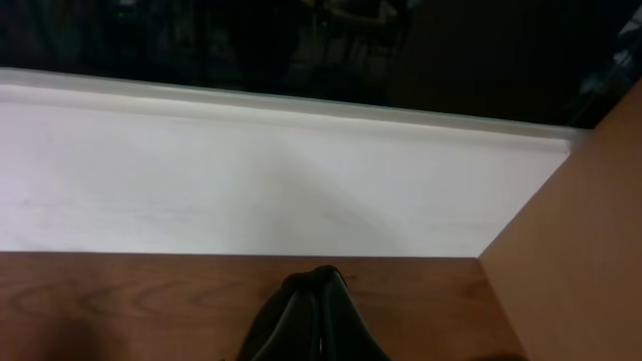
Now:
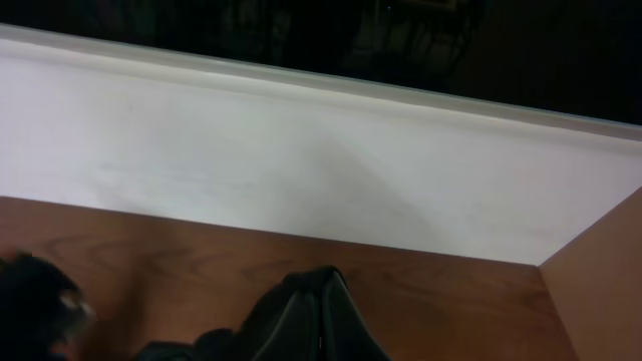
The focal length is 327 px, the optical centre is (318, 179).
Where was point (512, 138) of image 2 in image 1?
[438, 143]
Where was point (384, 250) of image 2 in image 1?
[335, 259]
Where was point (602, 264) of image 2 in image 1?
[526, 249]
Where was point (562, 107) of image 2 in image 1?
[478, 112]
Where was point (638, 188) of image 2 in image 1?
[546, 178]
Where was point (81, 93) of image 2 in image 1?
out of view
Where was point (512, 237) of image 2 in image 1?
[450, 233]
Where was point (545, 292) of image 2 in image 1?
[484, 281]
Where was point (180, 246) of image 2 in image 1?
[119, 280]
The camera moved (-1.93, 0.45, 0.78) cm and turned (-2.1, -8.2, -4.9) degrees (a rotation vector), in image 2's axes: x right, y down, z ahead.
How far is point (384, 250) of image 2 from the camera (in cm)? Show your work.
Same point in image 1: (335, 259)
Lens distortion: small
Without the rotation = (335, 259) rotated by (2.1, 8.2, 4.9) degrees = (376, 251)
Parallax in x = 376 − 384 = -8 px, too small to triangulate
Depth ≈ 75.8 cm
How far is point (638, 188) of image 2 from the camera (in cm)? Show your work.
Same point in image 1: (546, 178)
Lens distortion: small
Without the rotation = (546, 178) rotated by (2.1, 8.2, 4.9) degrees = (623, 189)
Parallax in x = 623 − 638 = -15 px
Pixels from centre = 623 − 318 = 305 px
Depth = (focal length × move right − pixels from centre × move ahead) ÷ parallax = (327 × (-1.93) − 305 × 0.78) ÷ (-15) = (-631.11 − 237.9) ÷ (-15) = -869.01 ÷ (-15) = 57.9 cm
